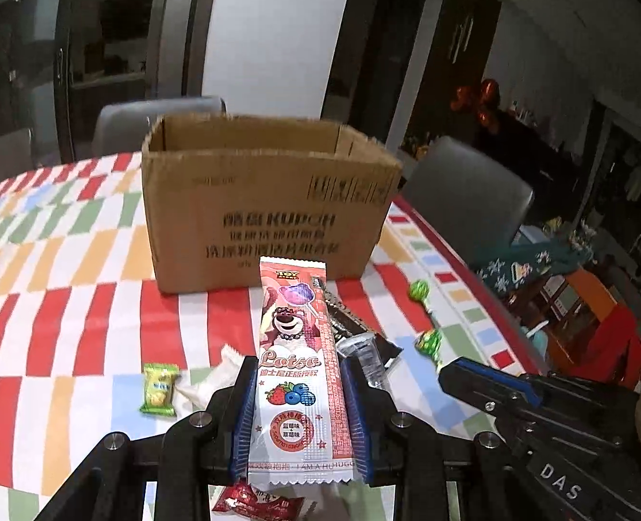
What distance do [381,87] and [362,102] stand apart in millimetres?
425

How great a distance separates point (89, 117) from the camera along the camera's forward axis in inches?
88.00

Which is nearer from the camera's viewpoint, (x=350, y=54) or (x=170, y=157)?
(x=170, y=157)

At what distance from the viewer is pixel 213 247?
0.255 metres

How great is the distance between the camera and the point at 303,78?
4.049ft

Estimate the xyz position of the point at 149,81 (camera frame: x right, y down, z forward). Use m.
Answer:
(-0.872, -0.983, 1.167)

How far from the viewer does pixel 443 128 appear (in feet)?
7.959

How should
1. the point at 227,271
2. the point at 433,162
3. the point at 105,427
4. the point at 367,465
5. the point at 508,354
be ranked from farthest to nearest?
the point at 433,162 → the point at 508,354 → the point at 227,271 → the point at 105,427 → the point at 367,465

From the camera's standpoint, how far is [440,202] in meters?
0.825

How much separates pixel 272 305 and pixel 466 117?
2921mm

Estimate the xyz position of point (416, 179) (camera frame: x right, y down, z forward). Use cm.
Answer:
(30.7, -26.2, 88.8)

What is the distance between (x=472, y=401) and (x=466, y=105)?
110.49 inches

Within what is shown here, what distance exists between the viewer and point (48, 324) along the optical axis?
0.661 ft

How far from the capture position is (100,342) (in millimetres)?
210

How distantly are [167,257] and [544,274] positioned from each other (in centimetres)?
70.5

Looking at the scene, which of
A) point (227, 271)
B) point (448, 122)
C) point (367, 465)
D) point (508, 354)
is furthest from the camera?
point (448, 122)

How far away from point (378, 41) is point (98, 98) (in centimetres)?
311.3

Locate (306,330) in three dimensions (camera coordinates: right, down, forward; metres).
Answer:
(-0.006, 0.031, 0.127)

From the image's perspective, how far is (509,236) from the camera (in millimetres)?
665

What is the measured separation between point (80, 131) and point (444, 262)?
371.9 centimetres

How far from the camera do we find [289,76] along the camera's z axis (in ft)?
3.968

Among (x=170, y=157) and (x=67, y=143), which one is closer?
(x=170, y=157)
